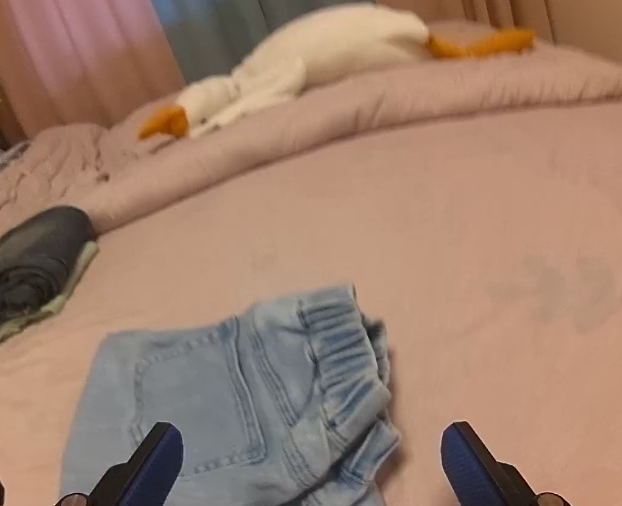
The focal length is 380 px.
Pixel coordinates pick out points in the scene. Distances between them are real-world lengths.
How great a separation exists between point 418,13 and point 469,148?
1078 millimetres

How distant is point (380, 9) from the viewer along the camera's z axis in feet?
2.394

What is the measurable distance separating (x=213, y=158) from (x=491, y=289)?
511 millimetres

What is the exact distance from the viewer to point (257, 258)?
40.4 centimetres

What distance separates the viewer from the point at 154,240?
1.814 ft

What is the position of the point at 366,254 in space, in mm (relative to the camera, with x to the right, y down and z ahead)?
(51, 1, 351)

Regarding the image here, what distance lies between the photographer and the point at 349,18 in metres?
0.721

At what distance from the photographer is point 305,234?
41.3cm

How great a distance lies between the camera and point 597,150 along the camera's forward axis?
1.312 ft

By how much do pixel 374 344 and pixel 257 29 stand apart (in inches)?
52.60

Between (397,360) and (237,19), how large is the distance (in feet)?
4.517

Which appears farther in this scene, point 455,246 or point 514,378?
point 455,246

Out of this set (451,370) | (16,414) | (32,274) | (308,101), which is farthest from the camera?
(308,101)

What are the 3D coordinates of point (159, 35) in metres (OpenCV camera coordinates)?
(-0.570, -0.869, 1.203)

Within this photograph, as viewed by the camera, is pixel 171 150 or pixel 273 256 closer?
pixel 273 256

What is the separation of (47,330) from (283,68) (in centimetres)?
66.5

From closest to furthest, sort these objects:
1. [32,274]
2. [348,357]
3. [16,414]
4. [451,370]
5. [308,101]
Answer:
[348,357]
[451,370]
[16,414]
[32,274]
[308,101]

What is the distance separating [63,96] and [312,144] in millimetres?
1316

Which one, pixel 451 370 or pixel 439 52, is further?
pixel 439 52

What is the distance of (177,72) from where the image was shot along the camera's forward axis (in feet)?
4.217

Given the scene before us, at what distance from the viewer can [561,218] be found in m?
0.311

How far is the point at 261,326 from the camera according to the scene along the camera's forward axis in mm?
213

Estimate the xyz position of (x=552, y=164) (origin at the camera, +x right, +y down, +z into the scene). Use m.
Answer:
(0.298, -0.125, 0.395)
